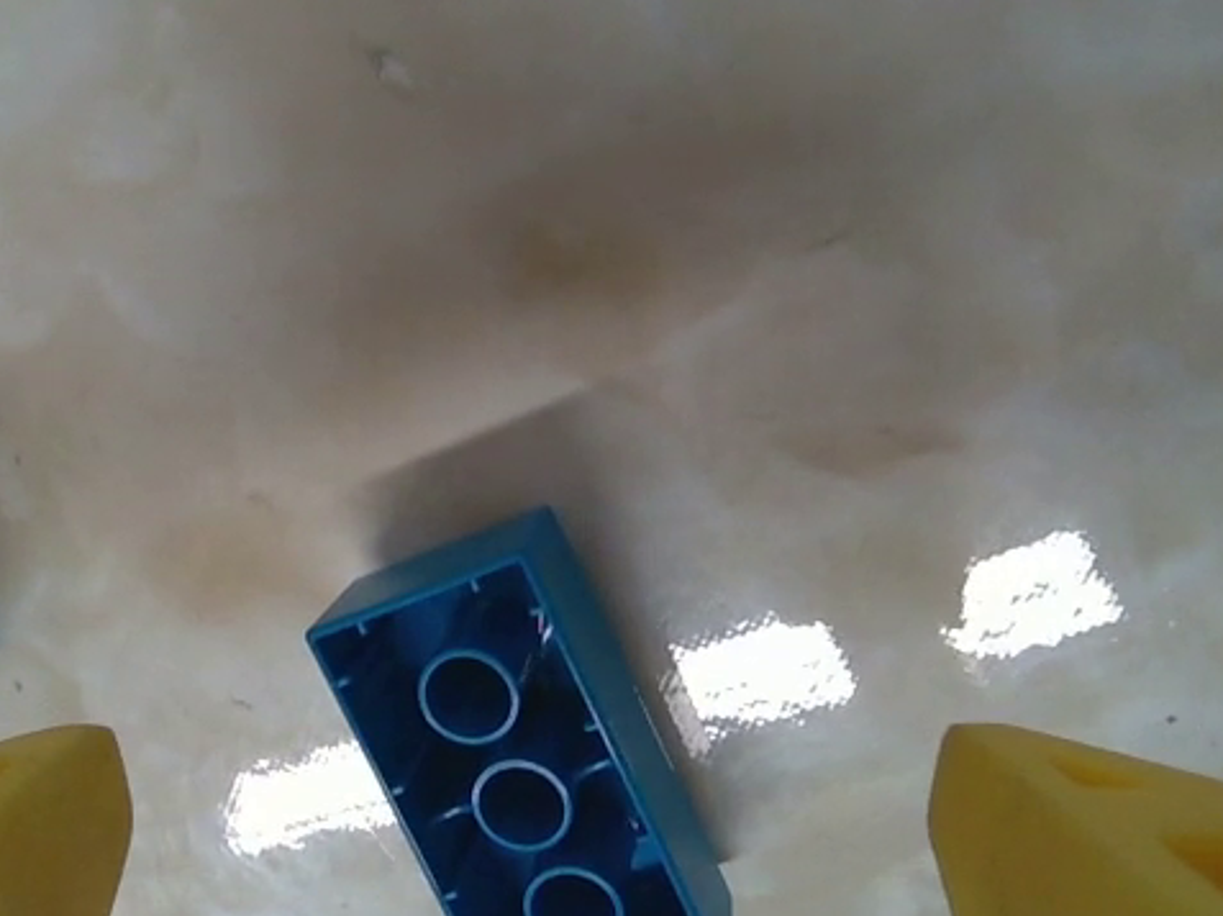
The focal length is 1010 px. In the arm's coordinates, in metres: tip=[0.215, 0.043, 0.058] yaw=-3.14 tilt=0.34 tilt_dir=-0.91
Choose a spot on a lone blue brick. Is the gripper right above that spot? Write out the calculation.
Lone blue brick: pixel (524, 781)
Where the gripper would land: (585, 628)
Offset right in the image ~ -0.008 m
Offset up in the image ~ -0.025 m
Image right, in the arm's axes = (cos(yaw), sin(yaw)) = (cos(-3.14), sin(-3.14)) = (-1.000, -0.002)
Image up, in the arm's axes = (-sin(yaw), cos(yaw)) = (0.002, -1.000)
Move = offset right * image right + offset up * image up = -0.008 * (-1.000, -0.002) + (-0.025) * (0.002, -1.000) = (0.008, 0.025) m
New position = tip + move = (0.215, 0.043) + (0.008, 0.025) = (0.223, 0.068) m
Length of the move = sqrt(0.008**2 + 0.025**2) = 0.026 m
Lined up (within 0.02 m)? 0.026 >= 0.02, so no
